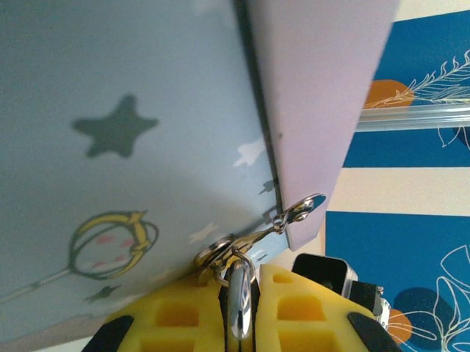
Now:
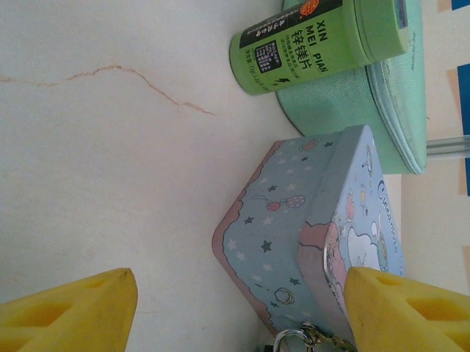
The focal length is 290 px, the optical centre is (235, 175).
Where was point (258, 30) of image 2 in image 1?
out of view
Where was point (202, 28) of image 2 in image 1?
out of view
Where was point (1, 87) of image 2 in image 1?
out of view
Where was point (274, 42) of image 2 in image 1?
out of view
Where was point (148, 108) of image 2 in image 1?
out of view
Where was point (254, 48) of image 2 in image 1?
out of view
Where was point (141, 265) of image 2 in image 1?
out of view
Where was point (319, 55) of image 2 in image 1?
out of view
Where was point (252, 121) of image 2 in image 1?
out of view
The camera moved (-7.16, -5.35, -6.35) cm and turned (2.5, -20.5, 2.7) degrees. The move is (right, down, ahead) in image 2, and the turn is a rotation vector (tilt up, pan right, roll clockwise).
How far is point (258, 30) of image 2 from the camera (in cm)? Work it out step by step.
In image 1: out of view, so can't triangulate
Depth ≈ 19.4 cm
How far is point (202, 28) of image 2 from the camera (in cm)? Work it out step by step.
In image 1: out of view, so can't triangulate
Depth ≈ 18.9 cm
